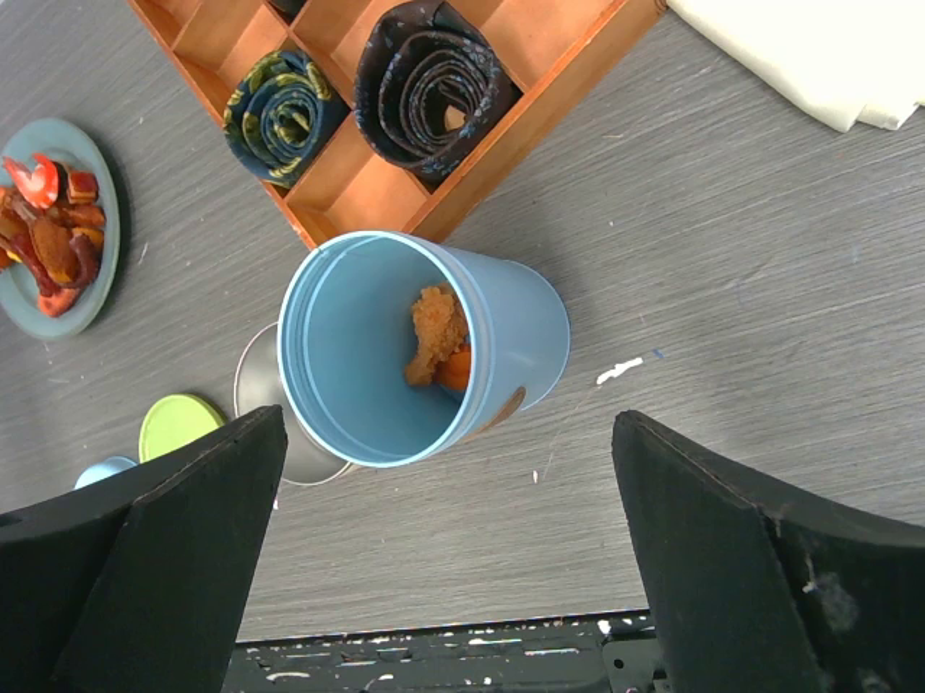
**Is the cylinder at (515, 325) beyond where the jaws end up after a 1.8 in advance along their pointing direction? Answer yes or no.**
Yes.

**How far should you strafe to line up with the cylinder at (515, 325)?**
3.1 cm right to line up with the cylinder at (515, 325).

